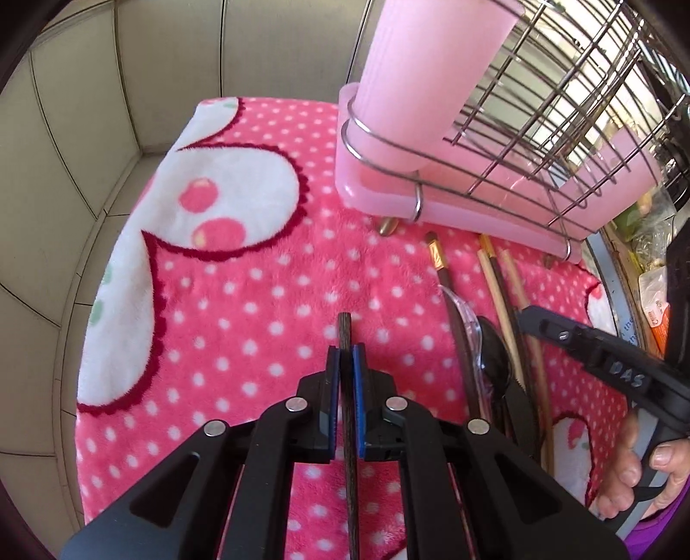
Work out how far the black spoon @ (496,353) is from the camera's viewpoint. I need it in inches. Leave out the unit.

5.7

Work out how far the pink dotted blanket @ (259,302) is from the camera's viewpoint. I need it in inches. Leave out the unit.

5.5

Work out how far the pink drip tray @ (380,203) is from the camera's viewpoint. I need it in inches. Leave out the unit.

6.0

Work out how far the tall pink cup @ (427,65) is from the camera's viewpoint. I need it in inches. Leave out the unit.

3.3

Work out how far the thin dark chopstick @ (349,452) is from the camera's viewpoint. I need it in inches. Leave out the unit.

4.3

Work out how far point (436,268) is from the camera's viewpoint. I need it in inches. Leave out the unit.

6.7

